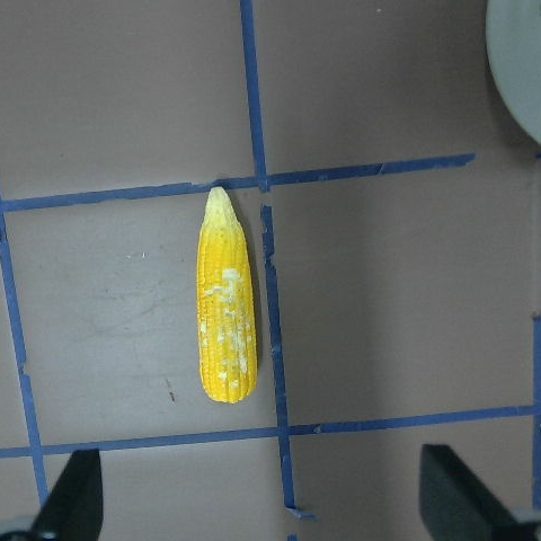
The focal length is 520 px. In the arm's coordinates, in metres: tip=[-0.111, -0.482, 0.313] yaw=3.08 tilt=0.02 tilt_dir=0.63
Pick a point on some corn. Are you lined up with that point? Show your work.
Corn: pixel (227, 320)
Spot straight below the gripper: (239, 301)
Offset right in the image ≈ -0.010 m
Offset up in the image ≈ -0.015 m
Image right, in the arm's axes = (cos(yaw), sin(yaw)) = (cos(3.08), sin(3.08)) = (-0.998, 0.062)
Image up, in the arm's axes = (-sin(yaw), cos(yaw)) = (-0.062, -0.998)
Move = offset right * image right + offset up * image up = -0.010 * (-0.998, 0.062) + (-0.015) * (-0.062, -0.998) = (0.011, 0.014) m
Target = tip + move = (-0.111, -0.482) + (0.011, 0.014) = (-0.100, -0.468) m
Length of the move = sqrt(0.011^2 + 0.014^2) = 0.018 m
Lined up (within 0.02 m)? 0.018 < 0.02, so yes
